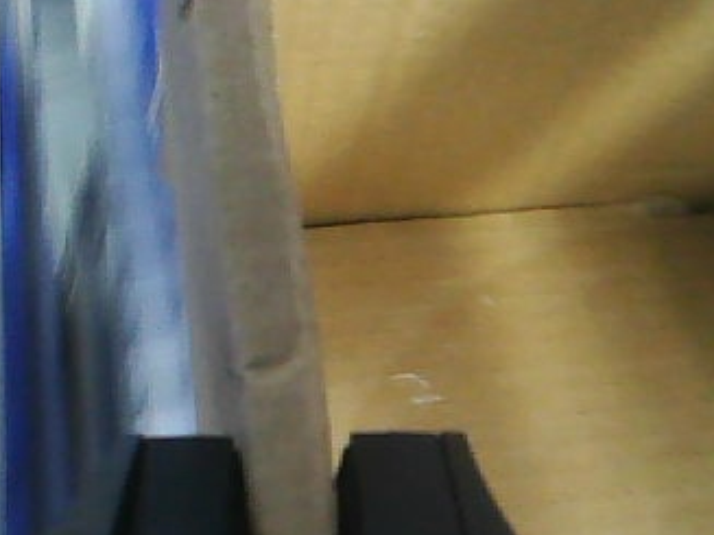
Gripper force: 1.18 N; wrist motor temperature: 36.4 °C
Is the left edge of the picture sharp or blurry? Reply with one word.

Blurry

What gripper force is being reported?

The gripper force is 1.18 N.

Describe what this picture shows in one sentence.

Two dark gripper fingers are on either side of a brown cardboard edge, with tan cardboard-like surfaces to the right and blurry blue and white shapes to the left.

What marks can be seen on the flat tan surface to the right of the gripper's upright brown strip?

There are a couple of small whitish marks on it.

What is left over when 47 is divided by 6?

A remainder of 5

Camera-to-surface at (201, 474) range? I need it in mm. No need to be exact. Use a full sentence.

The surface at (201, 474) sits 92 millimeters from the camera.

